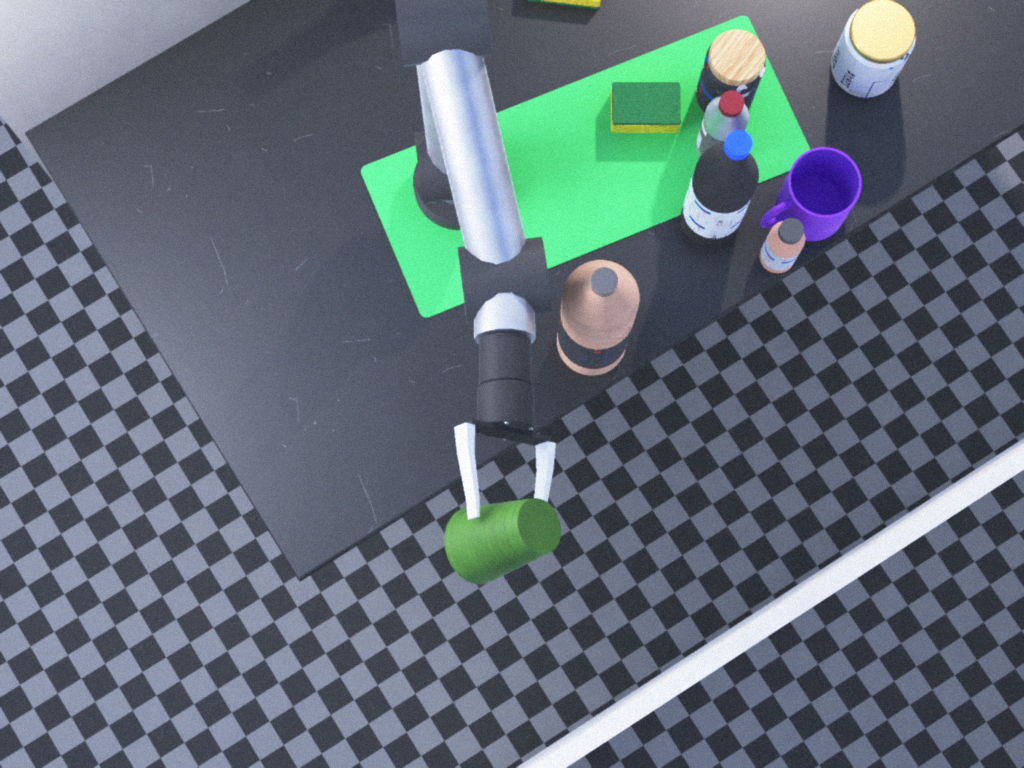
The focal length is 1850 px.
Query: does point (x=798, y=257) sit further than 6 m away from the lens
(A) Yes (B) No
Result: B
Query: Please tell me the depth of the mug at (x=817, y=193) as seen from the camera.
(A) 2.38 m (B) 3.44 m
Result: A
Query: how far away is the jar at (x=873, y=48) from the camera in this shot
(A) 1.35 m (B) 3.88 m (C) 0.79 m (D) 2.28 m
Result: D
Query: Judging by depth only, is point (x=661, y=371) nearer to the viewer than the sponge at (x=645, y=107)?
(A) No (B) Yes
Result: A
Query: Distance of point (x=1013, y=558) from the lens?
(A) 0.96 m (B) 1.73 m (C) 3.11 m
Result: C
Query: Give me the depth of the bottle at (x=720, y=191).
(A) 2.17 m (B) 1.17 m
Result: A
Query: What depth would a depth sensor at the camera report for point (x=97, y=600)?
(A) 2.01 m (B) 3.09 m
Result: B
